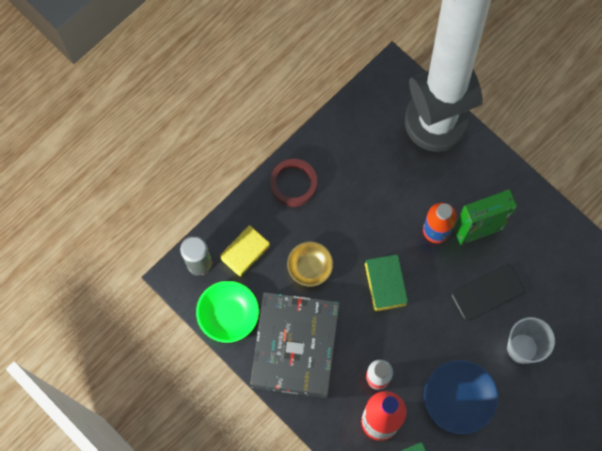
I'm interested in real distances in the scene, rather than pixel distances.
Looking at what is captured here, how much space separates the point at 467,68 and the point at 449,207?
30.2 centimetres

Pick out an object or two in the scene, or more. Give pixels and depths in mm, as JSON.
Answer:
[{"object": "bowl", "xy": [227, 311], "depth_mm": 2479}]

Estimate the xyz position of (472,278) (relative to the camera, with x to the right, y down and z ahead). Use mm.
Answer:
(362, 112, 2499)

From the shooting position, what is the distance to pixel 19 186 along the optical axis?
11.456 feet

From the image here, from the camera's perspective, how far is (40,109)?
3.554 meters

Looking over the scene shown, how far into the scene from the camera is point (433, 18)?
362.5 cm

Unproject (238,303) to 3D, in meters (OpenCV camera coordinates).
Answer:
(-0.131, 0.164, 2.483)

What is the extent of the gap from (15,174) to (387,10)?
4.014 feet

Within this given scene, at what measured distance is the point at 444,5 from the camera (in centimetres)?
204.5

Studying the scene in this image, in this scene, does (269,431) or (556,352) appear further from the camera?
(269,431)

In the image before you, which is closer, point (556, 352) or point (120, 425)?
point (556, 352)

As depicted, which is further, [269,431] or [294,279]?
[269,431]

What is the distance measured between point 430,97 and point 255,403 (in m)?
1.280

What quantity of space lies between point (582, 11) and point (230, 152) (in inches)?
45.70

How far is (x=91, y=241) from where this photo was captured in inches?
135.71

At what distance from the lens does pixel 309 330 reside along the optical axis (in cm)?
241.8

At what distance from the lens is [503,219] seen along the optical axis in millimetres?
2424

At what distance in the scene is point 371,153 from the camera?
257.3 centimetres
